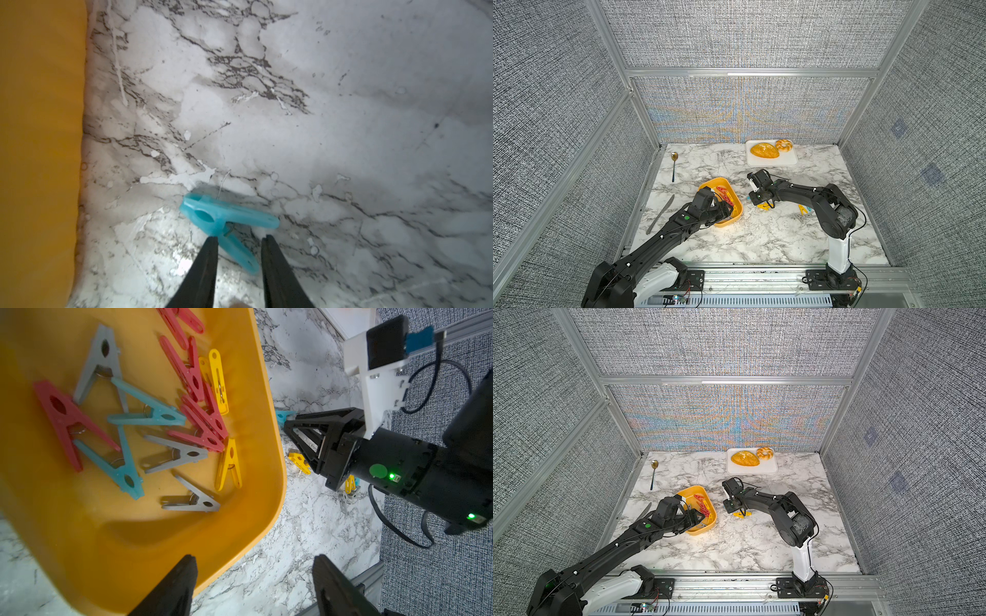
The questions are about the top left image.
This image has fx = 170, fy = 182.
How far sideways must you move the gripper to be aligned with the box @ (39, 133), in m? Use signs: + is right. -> -0.09
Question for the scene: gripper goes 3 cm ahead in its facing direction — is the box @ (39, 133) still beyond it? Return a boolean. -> False
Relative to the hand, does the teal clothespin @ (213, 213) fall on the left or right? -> left
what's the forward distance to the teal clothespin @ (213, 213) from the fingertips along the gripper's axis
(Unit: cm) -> 1
